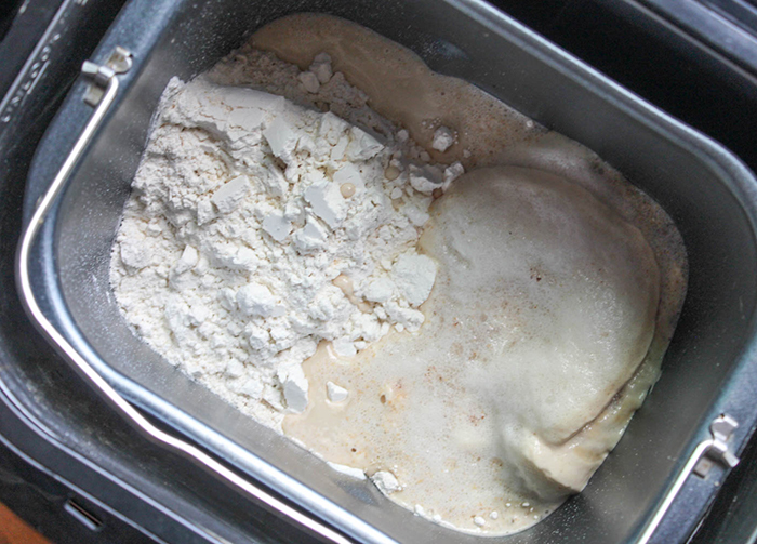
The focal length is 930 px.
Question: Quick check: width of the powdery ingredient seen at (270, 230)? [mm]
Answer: Somewhere near 112 millimetres.

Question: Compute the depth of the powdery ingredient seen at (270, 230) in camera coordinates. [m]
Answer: I'd estimate 0.294 metres.

